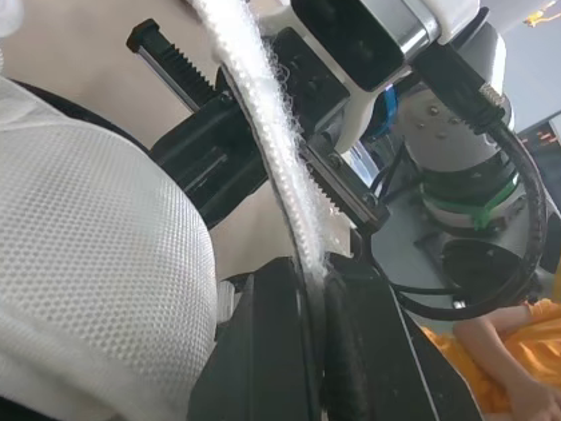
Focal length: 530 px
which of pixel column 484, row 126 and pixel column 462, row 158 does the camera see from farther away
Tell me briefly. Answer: Pixel column 462, row 158 is deeper.
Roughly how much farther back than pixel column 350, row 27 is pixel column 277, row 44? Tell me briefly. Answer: Something like 30 mm.
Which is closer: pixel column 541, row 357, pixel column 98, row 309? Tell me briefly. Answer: The closer one is pixel column 98, row 309.
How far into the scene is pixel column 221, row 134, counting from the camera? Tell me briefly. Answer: 179 mm or so.
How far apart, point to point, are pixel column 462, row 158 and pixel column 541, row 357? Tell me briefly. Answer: That's roughly 897 mm.
